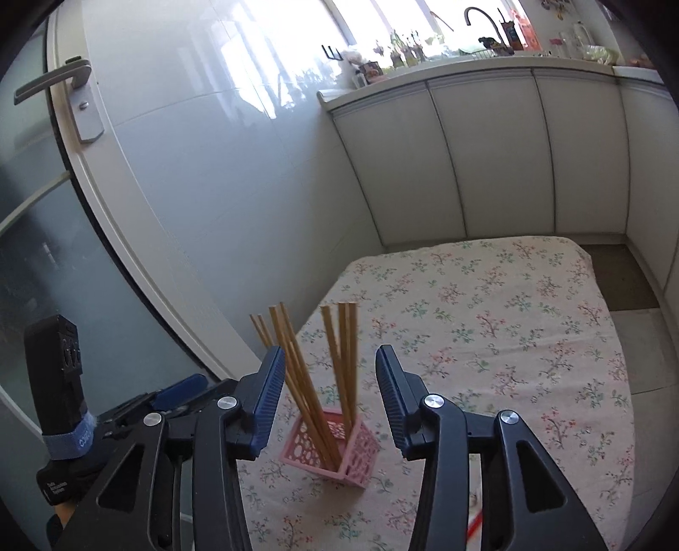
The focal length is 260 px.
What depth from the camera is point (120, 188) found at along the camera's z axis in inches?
9.52

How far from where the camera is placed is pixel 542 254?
0.410 meters

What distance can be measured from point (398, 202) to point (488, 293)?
700 mm

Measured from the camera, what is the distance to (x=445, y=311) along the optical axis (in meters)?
0.436

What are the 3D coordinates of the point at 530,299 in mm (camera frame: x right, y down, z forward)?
(351, 24, 360)

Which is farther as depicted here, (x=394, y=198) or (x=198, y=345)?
(x=394, y=198)

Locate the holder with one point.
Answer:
(335,443)

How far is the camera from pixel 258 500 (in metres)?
0.272

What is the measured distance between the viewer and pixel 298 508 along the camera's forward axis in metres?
0.251

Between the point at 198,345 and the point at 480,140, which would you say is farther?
the point at 480,140

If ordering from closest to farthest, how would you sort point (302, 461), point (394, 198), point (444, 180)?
point (302, 461)
point (444, 180)
point (394, 198)

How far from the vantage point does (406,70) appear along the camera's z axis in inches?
39.73

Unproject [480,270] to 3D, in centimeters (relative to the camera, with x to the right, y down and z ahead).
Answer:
(30.3, -3.3, 46.9)

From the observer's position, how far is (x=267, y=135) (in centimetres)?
62.3

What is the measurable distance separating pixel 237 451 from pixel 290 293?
64.5 centimetres

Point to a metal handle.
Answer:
(61, 76)

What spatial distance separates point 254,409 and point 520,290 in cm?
48.3

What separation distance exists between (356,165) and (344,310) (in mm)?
931

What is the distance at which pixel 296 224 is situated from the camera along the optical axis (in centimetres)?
72.7
